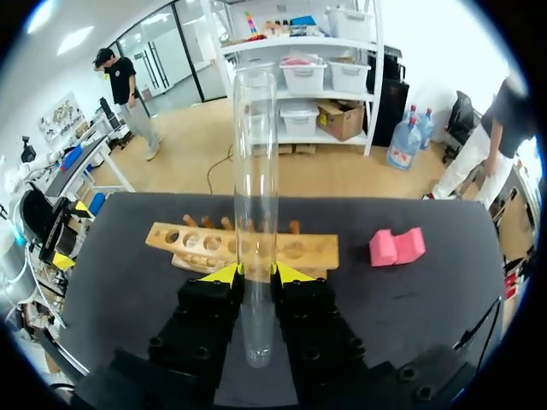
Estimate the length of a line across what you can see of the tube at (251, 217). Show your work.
Real span ≈ 2.2 cm
Endpoints: (235, 217), (277, 217)
Apparent span = 277 − 235 = 42 px
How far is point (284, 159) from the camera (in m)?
1.550
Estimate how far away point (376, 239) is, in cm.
21.9
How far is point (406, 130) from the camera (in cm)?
103.4
